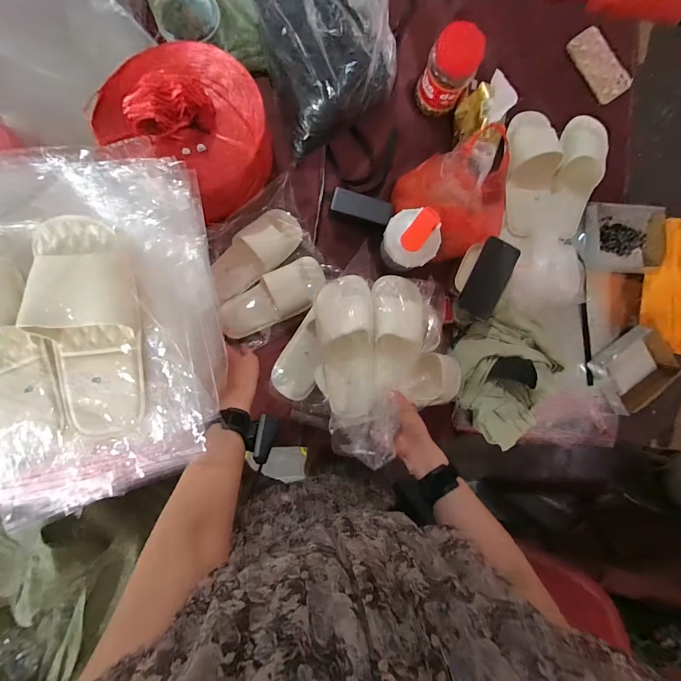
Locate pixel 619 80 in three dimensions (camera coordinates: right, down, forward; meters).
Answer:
(0.701, -0.653, 0.820)

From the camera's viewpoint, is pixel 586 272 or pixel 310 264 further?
pixel 586 272

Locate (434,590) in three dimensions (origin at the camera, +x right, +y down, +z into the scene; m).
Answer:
(0.078, 0.208, 0.272)

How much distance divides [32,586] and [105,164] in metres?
0.861

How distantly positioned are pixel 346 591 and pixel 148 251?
444 mm

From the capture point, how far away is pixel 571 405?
81.0 cm

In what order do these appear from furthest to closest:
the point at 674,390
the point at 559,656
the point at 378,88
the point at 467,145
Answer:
1. the point at 674,390
2. the point at 378,88
3. the point at 467,145
4. the point at 559,656

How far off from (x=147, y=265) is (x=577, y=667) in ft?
1.884

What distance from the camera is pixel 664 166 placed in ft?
3.302

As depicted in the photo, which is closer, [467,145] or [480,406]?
[467,145]

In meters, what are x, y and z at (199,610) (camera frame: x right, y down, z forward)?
(-0.111, 0.213, 0.258)

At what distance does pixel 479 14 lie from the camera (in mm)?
800

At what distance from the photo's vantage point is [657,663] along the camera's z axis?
98.4 centimetres

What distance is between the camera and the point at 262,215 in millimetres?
690

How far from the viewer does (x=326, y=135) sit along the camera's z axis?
0.687 meters

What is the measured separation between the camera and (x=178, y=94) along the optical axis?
1.724 feet

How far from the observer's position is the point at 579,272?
804 mm

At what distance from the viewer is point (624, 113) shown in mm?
829

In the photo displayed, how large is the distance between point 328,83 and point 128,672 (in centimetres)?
82.7

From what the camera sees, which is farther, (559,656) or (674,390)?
(674,390)

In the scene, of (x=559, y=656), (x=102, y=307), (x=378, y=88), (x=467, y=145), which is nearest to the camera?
(x=559, y=656)

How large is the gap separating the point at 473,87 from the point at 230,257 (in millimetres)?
657

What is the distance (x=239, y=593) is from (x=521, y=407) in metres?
0.662
